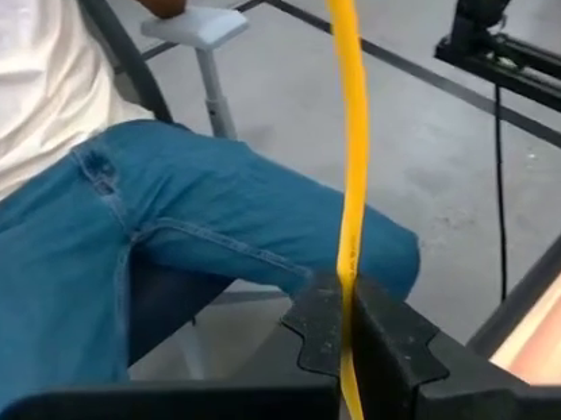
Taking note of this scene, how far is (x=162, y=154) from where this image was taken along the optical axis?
0.677 metres

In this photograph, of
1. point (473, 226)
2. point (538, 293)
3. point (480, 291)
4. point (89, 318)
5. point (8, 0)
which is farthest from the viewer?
point (473, 226)

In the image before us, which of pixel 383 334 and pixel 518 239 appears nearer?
pixel 383 334

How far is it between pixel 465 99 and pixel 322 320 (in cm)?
177.5

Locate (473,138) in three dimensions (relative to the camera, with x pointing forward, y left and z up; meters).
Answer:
(1.511, -0.685, 0.253)

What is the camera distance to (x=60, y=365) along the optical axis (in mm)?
467

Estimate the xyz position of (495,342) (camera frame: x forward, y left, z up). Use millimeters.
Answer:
(337, -171, -106)

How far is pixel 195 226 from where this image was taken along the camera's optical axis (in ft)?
2.072

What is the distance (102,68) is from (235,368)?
745mm

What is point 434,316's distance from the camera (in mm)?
1127

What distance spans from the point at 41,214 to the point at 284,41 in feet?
5.552

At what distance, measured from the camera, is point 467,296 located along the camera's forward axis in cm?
114.7

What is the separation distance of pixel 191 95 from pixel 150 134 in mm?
1258

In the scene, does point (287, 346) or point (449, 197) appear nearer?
point (287, 346)

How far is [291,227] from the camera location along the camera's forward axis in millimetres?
565

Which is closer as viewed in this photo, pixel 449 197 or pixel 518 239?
pixel 518 239

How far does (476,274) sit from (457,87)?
0.855 meters

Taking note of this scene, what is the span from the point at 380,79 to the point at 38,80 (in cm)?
140.2

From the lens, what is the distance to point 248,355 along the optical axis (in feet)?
3.651

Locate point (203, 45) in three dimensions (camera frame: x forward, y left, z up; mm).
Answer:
(710, 122, 264)

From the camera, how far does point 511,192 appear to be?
1339 mm

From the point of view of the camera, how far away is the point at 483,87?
1.672m

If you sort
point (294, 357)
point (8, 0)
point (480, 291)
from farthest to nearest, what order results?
point (480, 291), point (8, 0), point (294, 357)
